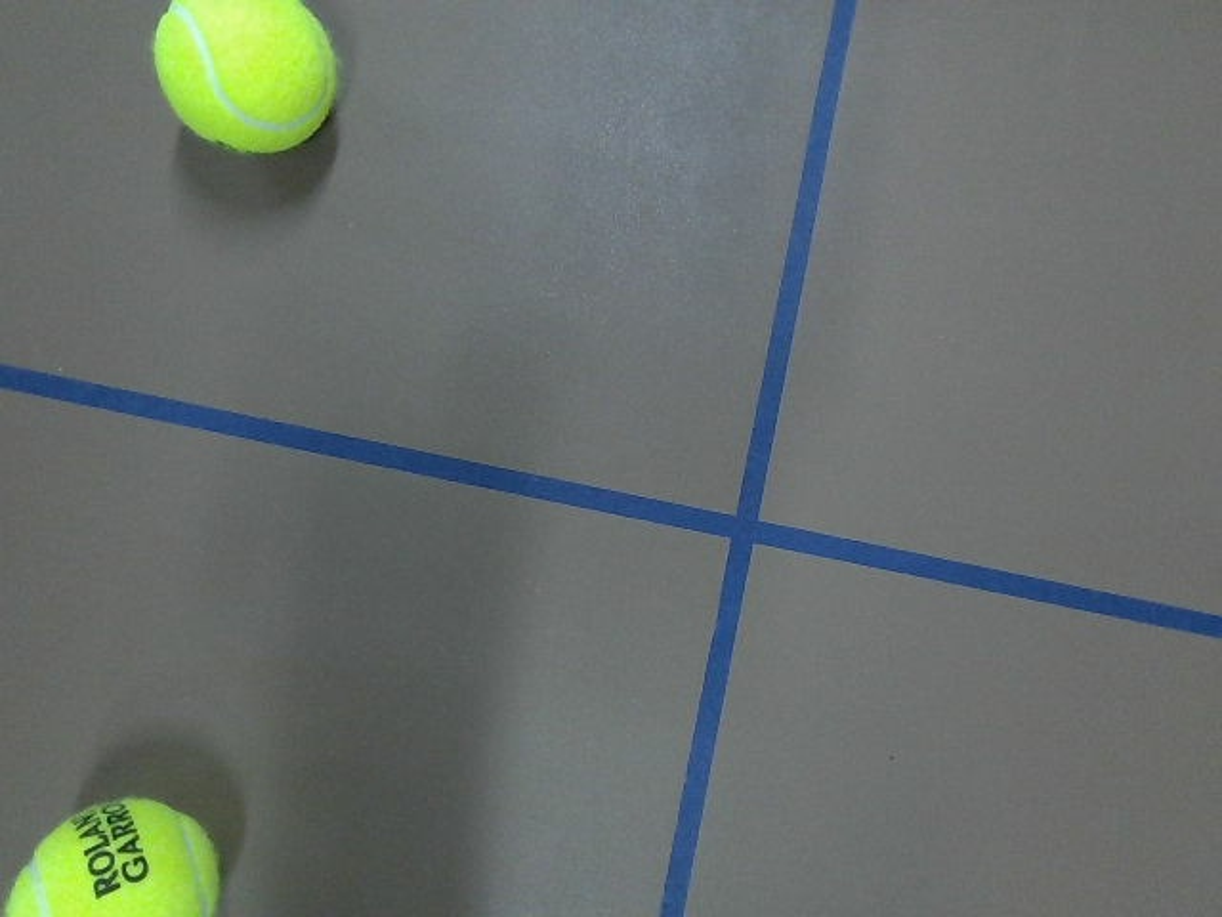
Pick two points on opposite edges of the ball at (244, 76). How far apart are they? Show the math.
Actual size: about 6.6 cm
Edges: (159, 76), (337, 76)
Apparent size = 337 - 159 = 178 px
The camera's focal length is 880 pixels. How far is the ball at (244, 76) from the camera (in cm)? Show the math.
Distance = focal length * actual size / apparent size = 880 * 6.6 / 178 = 32.6 cm
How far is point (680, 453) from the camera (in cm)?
38.6
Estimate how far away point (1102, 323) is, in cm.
40.1
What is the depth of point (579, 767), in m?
0.373
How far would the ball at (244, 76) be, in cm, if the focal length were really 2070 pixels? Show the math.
Distance = focal length * actual size / apparent size = 2070 * 6.6 / 178 = 76.8 cm
